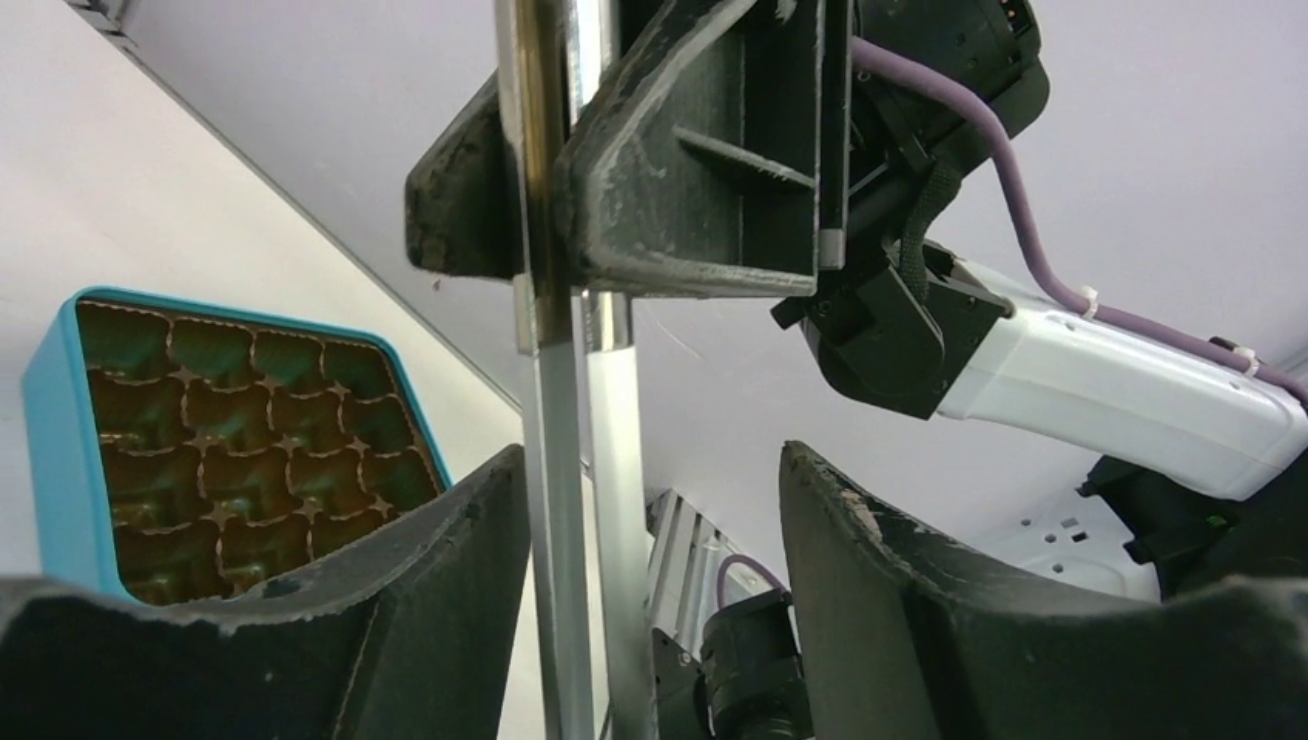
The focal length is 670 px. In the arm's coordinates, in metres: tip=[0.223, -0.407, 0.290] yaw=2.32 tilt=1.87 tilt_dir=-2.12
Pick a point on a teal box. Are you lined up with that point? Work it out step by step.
Teal box: pixel (233, 447)
Spot straight below the gripper: (655, 455)
Error right in the image ≈ -0.095 m
Error up in the image ≈ 0.169 m
Image right, in the arm's axes = (cos(yaw), sin(yaw)) = (cos(2.32), sin(2.32)) = (-0.681, 0.732)
Image up, in the arm's axes = (-sin(yaw), cos(yaw)) = (-0.732, -0.681)
Move = error right × image right + error up × image up = -0.095 × (-0.681, 0.732) + 0.169 × (-0.732, -0.681) = (-0.059, -0.185) m
Goal = tip + move = (0.223, -0.407) + (-0.059, -0.185) = (0.164, -0.592) m
Distance to move = √((-0.059)² + (-0.185)²) = 0.194 m
Lined up (within 0.02 m)? 0.194 ≥ 0.02, so no
